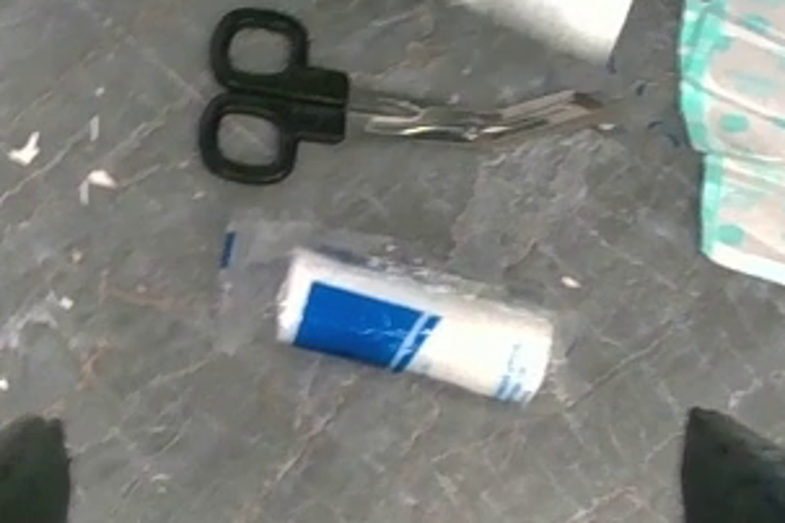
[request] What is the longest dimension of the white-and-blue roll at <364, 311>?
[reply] 8.5cm
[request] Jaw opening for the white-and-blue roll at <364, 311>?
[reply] 2.8cm
